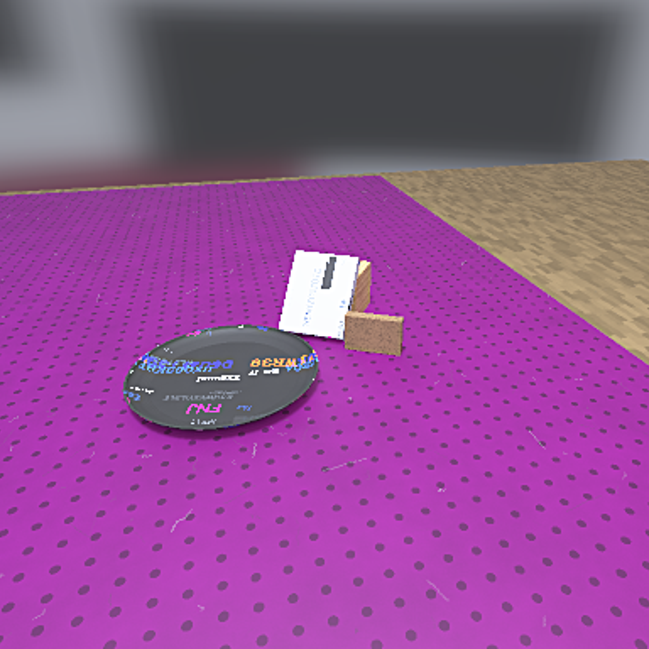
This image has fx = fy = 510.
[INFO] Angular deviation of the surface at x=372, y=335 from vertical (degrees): 0 deg
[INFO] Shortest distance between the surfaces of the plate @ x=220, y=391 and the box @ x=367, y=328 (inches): 1.5in
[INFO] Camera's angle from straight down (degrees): 62 deg
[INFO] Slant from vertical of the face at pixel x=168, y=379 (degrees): 90 deg
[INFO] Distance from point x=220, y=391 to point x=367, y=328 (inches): 6.0in
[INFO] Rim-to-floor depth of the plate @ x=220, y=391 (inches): 0.4in
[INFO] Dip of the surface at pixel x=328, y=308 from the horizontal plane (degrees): 50 deg
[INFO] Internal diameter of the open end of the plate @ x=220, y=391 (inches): 6.7in
